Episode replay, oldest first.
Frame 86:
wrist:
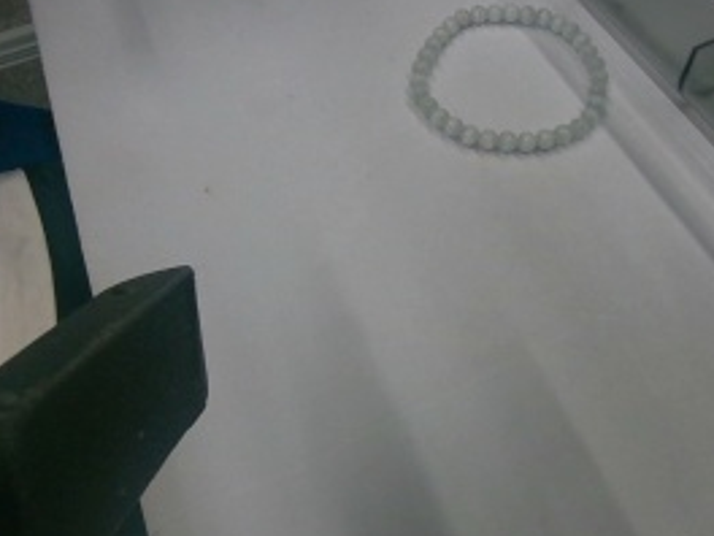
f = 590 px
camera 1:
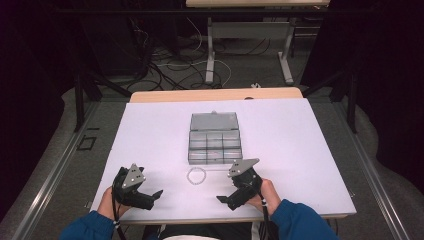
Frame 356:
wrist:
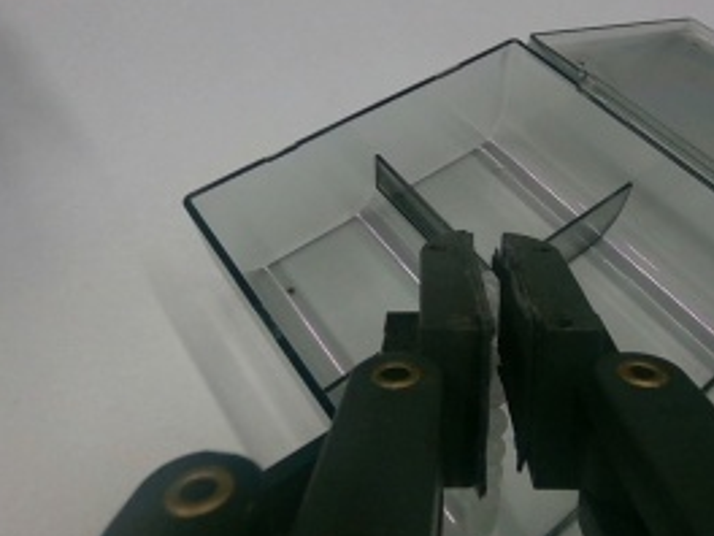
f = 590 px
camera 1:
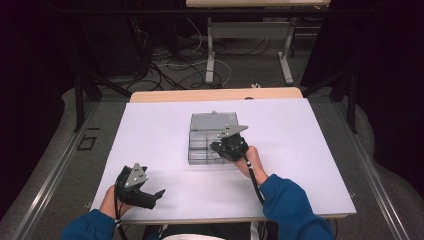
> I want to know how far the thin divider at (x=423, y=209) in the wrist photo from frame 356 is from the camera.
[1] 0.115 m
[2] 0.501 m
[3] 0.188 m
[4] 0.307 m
3
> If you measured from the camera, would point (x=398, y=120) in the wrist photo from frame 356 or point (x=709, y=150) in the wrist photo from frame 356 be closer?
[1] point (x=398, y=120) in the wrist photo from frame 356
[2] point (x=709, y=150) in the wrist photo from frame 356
1
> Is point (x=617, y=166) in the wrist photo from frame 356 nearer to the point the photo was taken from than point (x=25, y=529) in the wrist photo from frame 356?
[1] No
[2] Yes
1
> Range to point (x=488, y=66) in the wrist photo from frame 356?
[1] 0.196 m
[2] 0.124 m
1
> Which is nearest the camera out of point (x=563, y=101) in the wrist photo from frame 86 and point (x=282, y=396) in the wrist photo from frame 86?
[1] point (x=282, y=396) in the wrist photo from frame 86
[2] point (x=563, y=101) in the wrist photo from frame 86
1
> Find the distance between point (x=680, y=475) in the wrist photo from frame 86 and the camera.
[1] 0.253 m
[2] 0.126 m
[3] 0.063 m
2
